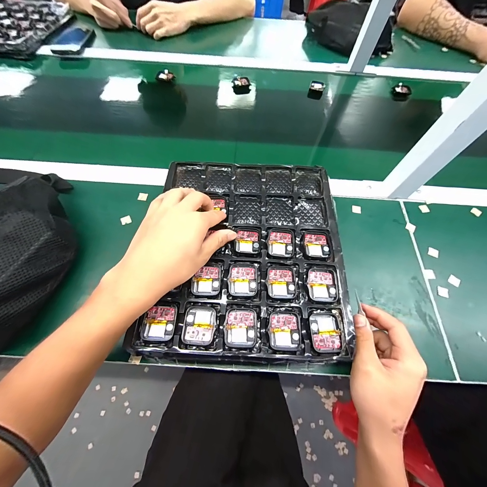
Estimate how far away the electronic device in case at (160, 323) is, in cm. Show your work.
Opposite edges: (142, 323), (175, 323)
True span ≈ 3.8 cm
Apparent span = 175 − 142 = 33 px
Focal length ≈ 210 px
Distance from the camera = focal length × true span / apparent span = 210 × 3.8 / 33 = 24.2 cm
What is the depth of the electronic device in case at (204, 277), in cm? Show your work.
Opposite edges: (207, 264), (207, 296)
True span ≈ 4.1 cm
Apparent span = 296 − 264 = 32 px
Distance from the camera = focal length × true span / apparent span = 210 × 4.1 / 32 = 26.9 cm
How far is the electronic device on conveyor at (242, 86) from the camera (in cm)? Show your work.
Opposite edges: (232, 85), (250, 85)
True span ≈ 4.9 cm
Apparent span = 250 − 232 = 18 px
Distance from the camera = focal length × true span / apparent span = 210 × 4.9 / 18 = 57.2 cm
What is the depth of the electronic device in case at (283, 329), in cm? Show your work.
Opposite edges: (283, 312), (283, 351)
True span ≈ 4.6 cm
Apparent span = 351 − 312 = 39 px
Distance from the camera = focal length × true span / apparent span = 210 × 4.6 / 39 = 24.8 cm
